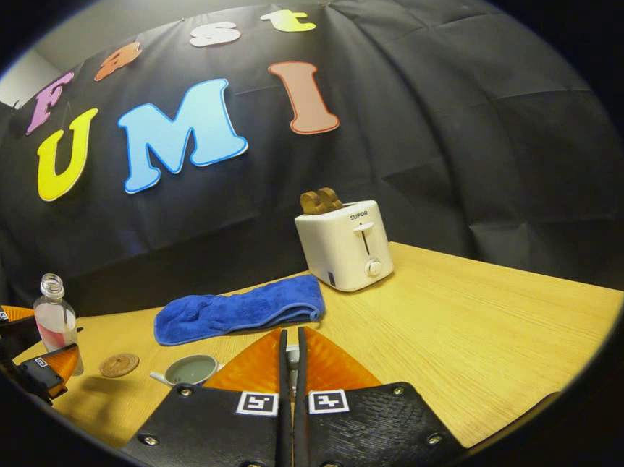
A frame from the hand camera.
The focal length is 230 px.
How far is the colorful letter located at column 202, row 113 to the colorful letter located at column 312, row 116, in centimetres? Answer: 34.2
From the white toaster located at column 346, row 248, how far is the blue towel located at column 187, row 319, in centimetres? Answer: 33.2
